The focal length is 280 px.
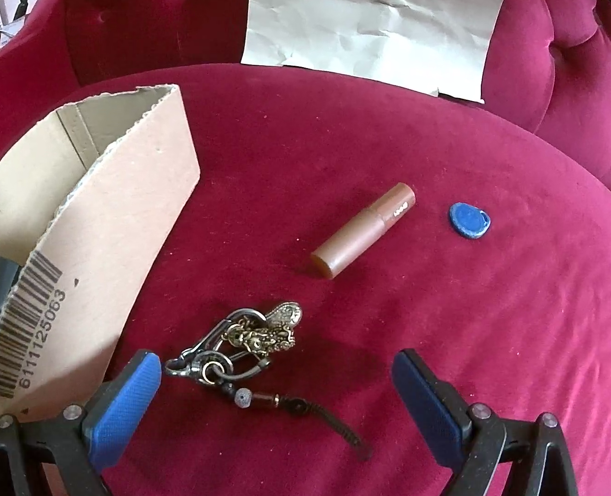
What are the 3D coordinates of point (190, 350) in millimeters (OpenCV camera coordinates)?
(-50, 44, 110)

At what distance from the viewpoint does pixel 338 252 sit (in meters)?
0.134

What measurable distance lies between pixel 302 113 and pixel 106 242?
189 millimetres

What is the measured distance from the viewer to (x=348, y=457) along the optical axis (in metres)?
0.095

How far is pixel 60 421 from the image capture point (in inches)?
1.77

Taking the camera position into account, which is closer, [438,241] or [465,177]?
[438,241]

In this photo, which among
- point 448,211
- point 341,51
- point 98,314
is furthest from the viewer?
point 341,51

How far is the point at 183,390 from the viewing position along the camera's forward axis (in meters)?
0.106

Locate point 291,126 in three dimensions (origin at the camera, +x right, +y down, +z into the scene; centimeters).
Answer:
(-1.0, -9.8, 21.2)

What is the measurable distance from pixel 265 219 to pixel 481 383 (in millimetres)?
148

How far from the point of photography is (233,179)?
176mm

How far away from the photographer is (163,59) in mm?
335

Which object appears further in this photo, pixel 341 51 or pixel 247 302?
pixel 341 51

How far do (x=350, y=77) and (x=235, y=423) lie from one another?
1.102ft

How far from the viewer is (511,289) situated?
141mm

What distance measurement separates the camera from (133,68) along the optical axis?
13.67 inches

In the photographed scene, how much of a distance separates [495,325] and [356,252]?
0.301ft

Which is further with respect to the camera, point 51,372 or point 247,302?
point 247,302

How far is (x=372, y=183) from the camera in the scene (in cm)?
17.9

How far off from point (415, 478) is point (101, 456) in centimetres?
12.4

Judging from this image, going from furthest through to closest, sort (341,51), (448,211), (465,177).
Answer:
(341,51) → (465,177) → (448,211)

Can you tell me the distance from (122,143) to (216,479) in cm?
14.6

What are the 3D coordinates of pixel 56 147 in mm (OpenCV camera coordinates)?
(-180, -81, 138)
